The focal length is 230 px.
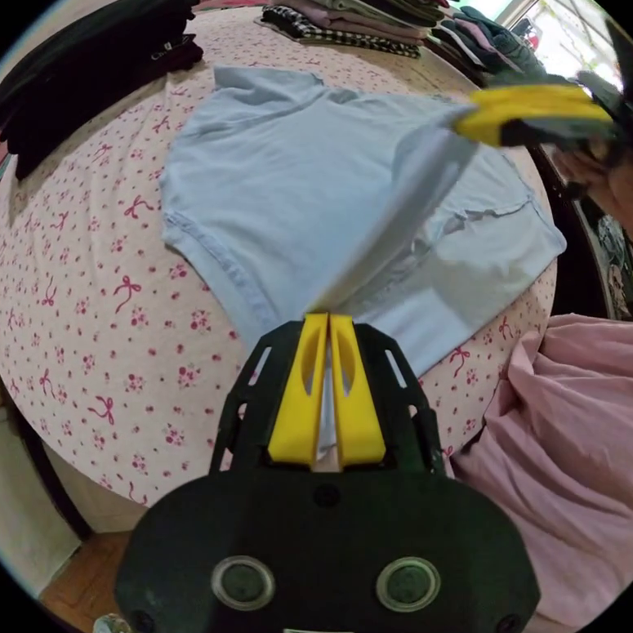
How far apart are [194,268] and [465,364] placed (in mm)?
252

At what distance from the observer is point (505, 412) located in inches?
7.42

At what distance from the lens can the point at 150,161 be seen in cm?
16.4

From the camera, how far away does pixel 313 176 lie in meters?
0.187

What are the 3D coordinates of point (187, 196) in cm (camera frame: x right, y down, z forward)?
(-11.1, -10.2, 16.4)

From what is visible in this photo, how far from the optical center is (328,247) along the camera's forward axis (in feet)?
0.584

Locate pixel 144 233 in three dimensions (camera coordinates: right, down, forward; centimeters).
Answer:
(-14.6, -7.0, 15.5)

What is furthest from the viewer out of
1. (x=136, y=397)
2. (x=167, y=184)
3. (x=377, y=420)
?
(x=167, y=184)

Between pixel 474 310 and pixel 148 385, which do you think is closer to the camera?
pixel 148 385

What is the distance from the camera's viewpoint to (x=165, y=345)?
5.84 inches

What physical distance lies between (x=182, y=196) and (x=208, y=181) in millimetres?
26

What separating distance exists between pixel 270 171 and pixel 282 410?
19.7 cm

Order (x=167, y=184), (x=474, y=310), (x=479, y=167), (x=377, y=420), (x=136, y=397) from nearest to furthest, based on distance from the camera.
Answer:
1. (x=377, y=420)
2. (x=136, y=397)
3. (x=167, y=184)
4. (x=474, y=310)
5. (x=479, y=167)

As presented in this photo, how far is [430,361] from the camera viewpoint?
7.06 inches

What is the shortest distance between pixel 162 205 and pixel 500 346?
1.189 feet

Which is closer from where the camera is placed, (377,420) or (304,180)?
(377,420)

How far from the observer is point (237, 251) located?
0.166 metres

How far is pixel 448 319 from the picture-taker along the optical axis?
190mm

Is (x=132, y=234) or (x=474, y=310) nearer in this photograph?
(x=132, y=234)

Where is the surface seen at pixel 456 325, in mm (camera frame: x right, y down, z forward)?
(131, 8, 190)

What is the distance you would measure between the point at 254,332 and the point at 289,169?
148 millimetres

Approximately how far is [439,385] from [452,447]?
7.0 cm

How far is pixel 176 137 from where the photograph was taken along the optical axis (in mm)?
172
